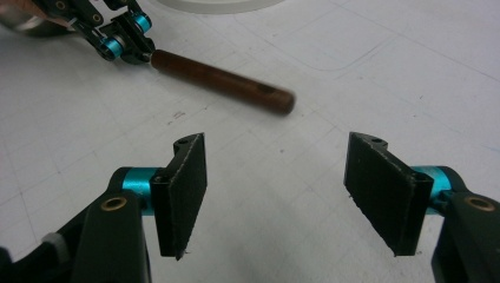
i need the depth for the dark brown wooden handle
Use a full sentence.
In camera coordinates, the dark brown wooden handle has a depth of 18.7 centimetres.
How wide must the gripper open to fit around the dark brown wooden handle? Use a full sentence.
A gripper closing on the dark brown wooden handle needs an opening of about 1.5 centimetres.
